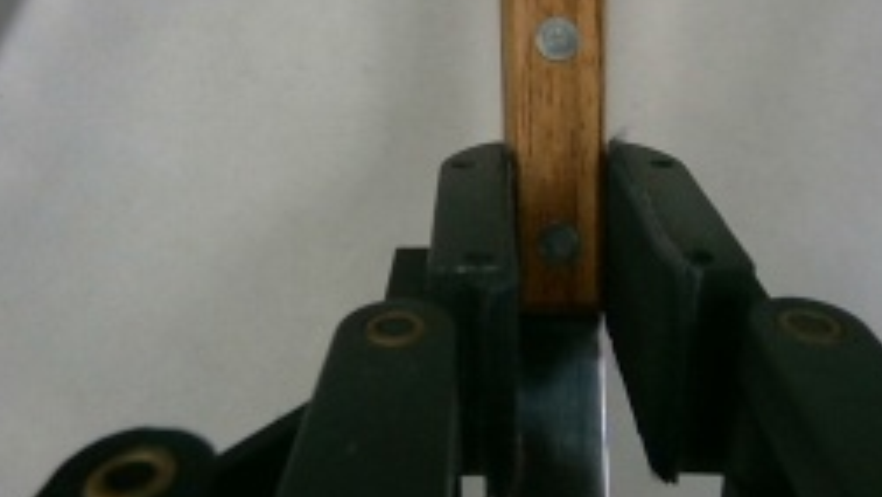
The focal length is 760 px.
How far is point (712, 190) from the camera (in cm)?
13.4
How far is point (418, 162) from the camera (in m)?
0.132
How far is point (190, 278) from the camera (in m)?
0.126
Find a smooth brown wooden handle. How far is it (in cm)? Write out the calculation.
Position in the image: (551, 222)
Edge pixels: (505, 22), (600, 22)
Size in the image = 600 − 505 = 95 px
Actual size ≈ 1.1 cm
Distance from the camera = focal length × actual size ÷ size in the image = 760 × 1.1 ÷ 95 = 8.8 cm
